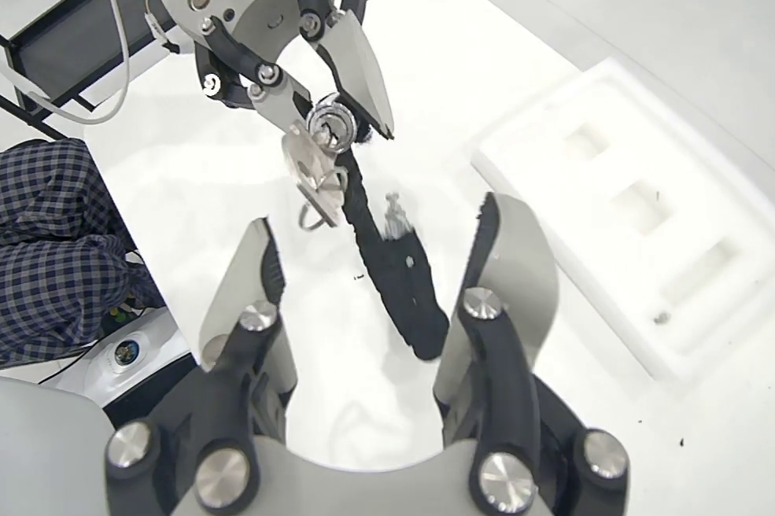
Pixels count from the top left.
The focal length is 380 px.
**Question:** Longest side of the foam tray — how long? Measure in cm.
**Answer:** About 31.0 cm

